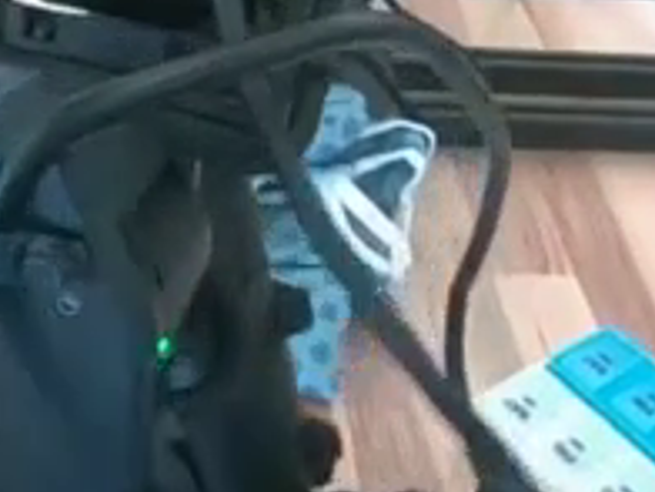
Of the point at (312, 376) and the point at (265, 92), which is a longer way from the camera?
the point at (312, 376)
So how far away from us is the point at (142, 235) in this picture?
20.4 centimeters
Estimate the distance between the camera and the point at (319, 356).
48.0 centimeters
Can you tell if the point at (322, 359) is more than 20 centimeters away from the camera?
yes
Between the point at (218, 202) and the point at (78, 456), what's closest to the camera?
the point at (78, 456)
